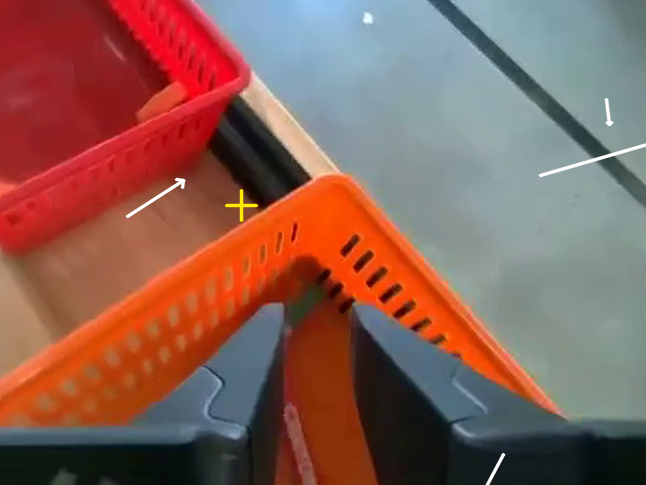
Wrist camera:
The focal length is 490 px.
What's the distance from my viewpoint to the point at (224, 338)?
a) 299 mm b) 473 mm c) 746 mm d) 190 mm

d

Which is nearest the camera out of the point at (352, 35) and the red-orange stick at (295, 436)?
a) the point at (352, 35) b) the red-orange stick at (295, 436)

b

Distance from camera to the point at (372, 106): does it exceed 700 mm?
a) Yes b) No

a

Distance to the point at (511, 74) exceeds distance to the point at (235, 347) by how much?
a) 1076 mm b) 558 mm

a

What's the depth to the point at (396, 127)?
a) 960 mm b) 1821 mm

a

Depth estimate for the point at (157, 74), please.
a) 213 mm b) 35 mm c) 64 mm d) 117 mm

a

